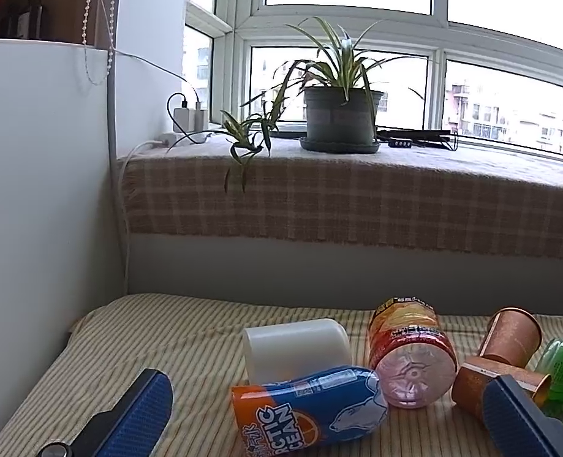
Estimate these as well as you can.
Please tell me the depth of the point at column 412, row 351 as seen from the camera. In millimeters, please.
It's 306 millimeters away.
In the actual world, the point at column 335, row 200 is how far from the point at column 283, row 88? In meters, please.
About 0.187 meters apart.
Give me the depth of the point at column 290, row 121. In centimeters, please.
I'd estimate 119.4 centimeters.
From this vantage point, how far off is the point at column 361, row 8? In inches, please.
Close to 44.0 inches.
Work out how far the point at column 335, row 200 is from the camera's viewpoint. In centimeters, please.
Approximately 56.9 centimeters.
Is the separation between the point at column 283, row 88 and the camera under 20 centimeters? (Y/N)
N.
